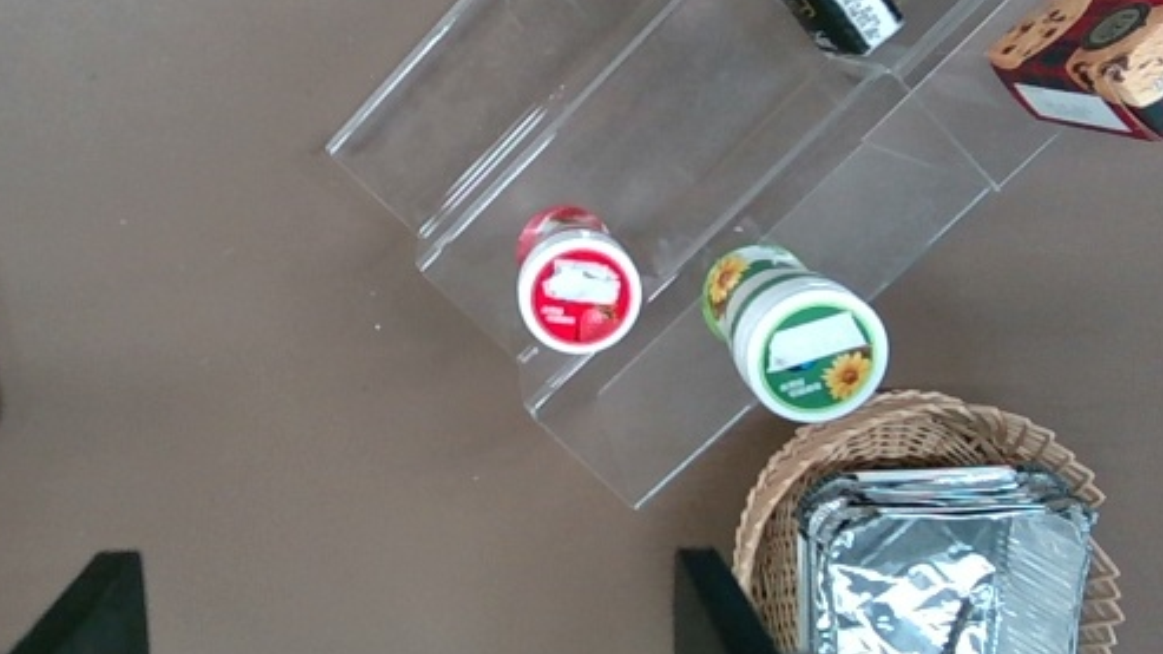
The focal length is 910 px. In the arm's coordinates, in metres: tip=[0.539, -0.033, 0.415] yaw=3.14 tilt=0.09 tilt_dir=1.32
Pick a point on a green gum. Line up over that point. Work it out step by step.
Green gum: pixel (798, 338)
Where the gripper would land: (472, 185)
Offset right in the image ≈ 0.128 m
Offset up in the image ≈ -0.027 m
Image right, in the arm's axes = (cos(yaw), sin(yaw)) = (cos(3.14), sin(3.14)) = (-1.000, 0.002)
Image up, in the arm's axes = (-sin(yaw), cos(yaw)) = (-0.002, -1.000)
Move = offset right · image right + offset up · image up = 0.128 · (-1.000, 0.002) + (-0.027) · (-0.002, -1.000) = (-0.128, 0.027) m
New position = tip + move = (0.539, -0.033) + (-0.128, 0.027) = (0.411, -0.006) m
Length of the move = √((-0.128)² + 0.027²) = 0.131 m
Already lined up (within 0.02 m)? 0.131 ≥ 0.02, so no
